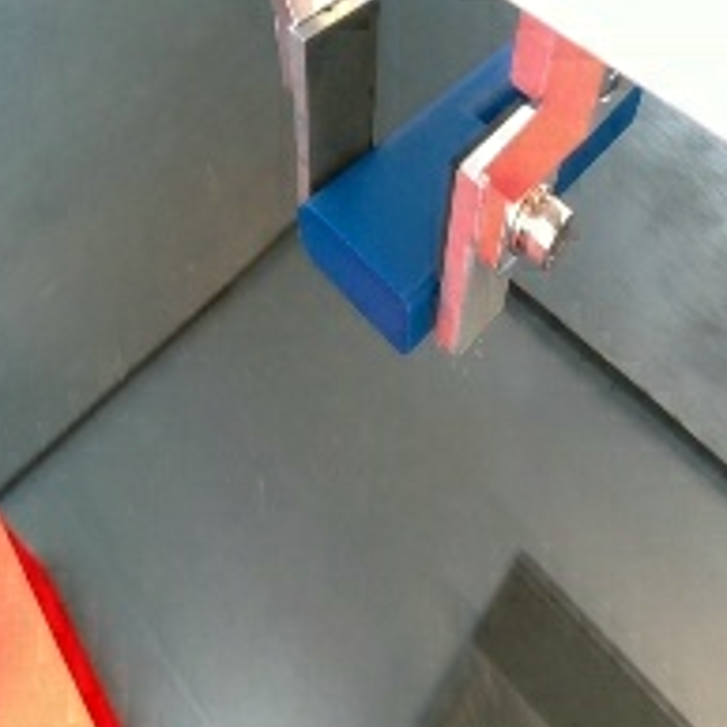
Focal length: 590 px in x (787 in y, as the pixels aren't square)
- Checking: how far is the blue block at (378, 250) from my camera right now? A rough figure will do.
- The camera is 14 cm from the blue block at (378, 250).
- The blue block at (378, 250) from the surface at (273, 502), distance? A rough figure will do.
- Approximately 19 cm.
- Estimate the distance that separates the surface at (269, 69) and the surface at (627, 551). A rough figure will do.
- roughly 29 cm
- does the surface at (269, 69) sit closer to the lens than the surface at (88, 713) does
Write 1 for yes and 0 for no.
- 0
